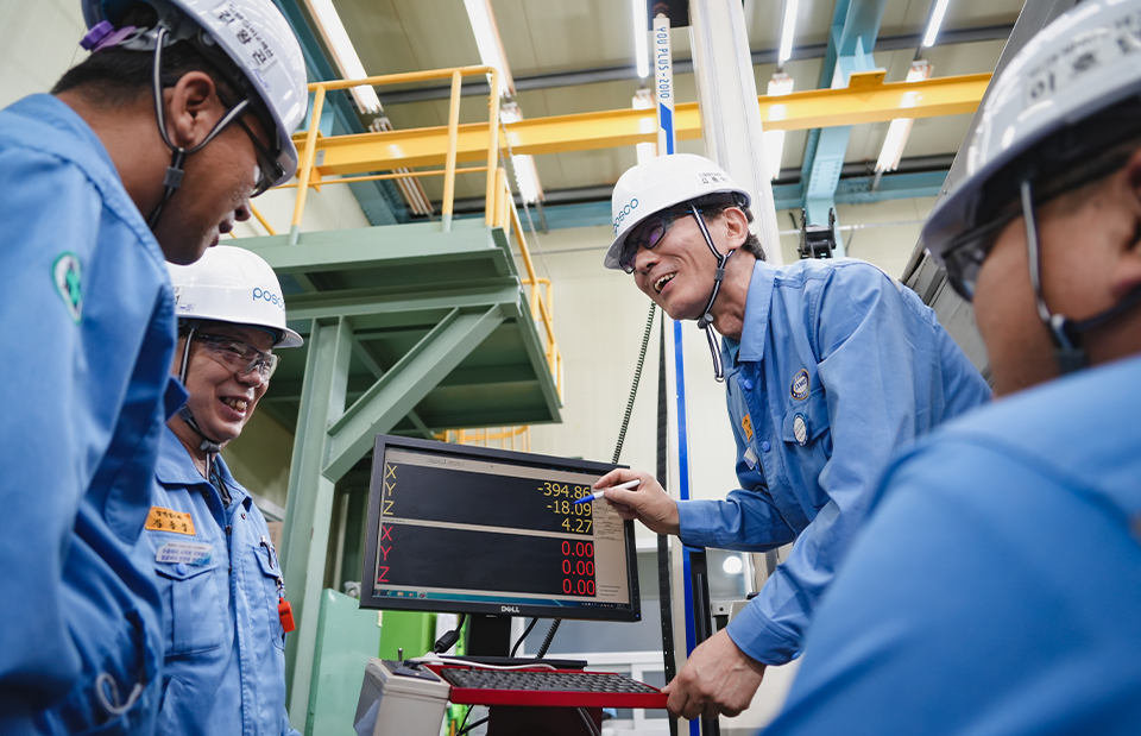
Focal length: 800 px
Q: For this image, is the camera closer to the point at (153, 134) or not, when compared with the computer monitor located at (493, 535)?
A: yes
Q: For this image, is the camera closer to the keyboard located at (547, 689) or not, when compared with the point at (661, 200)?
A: yes
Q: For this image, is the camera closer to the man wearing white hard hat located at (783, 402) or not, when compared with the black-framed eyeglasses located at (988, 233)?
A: no
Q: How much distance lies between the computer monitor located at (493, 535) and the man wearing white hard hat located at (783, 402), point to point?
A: 57.2 cm
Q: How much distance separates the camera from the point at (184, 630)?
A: 115.1 cm
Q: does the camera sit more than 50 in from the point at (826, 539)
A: no
